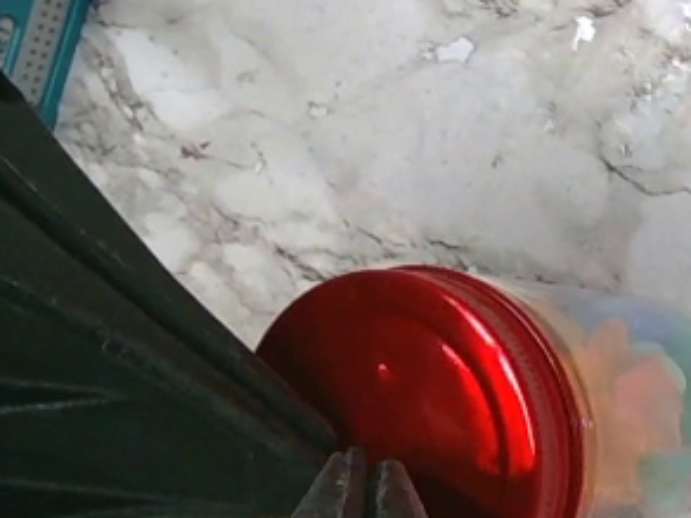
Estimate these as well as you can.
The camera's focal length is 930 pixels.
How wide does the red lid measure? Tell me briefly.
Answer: 3.1 centimetres or so.
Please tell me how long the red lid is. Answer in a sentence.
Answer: It's about 5.4 centimetres long.
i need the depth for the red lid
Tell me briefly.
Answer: Roughly 14.7 centimetres.
